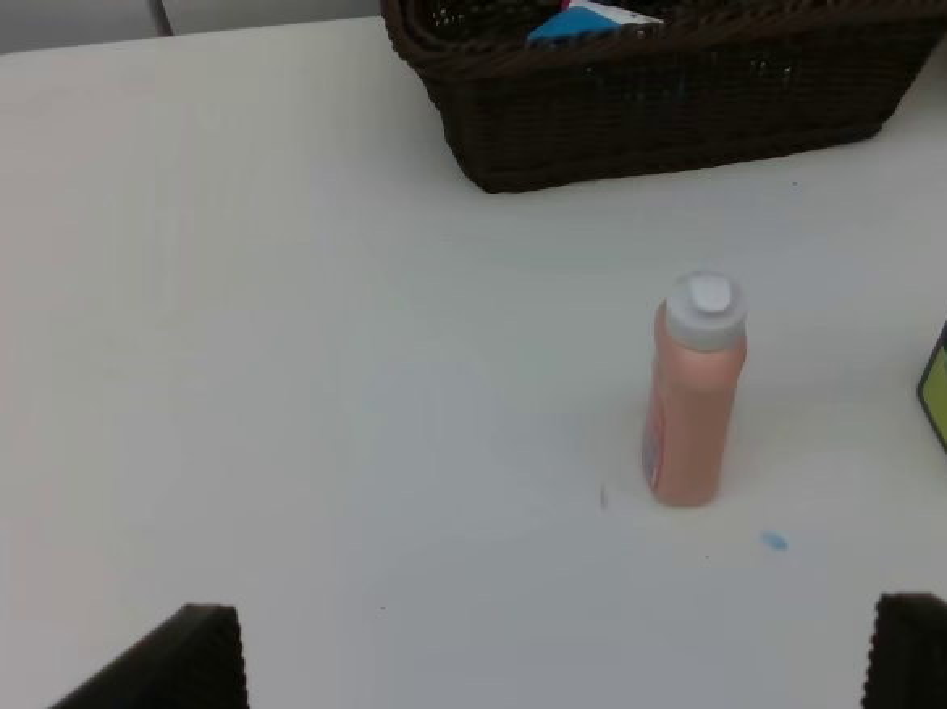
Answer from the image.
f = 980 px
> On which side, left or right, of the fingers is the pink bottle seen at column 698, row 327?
right
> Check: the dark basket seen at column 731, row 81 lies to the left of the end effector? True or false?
false
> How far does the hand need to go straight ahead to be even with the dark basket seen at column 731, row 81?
0.416m
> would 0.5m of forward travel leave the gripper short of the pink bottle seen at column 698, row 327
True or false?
false
